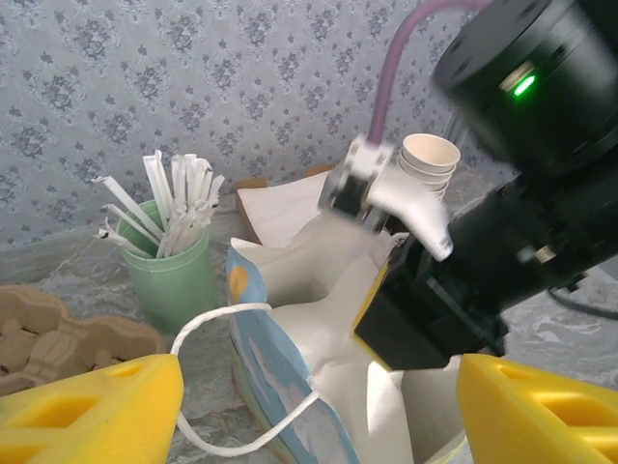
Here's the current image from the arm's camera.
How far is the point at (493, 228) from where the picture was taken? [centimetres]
18.3 cm
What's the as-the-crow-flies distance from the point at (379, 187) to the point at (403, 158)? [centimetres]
40.9 cm
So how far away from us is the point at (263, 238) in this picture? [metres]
0.614 m
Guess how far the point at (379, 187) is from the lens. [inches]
7.8 in
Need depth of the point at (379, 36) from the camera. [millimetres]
702 mm
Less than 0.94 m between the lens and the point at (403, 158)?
Yes
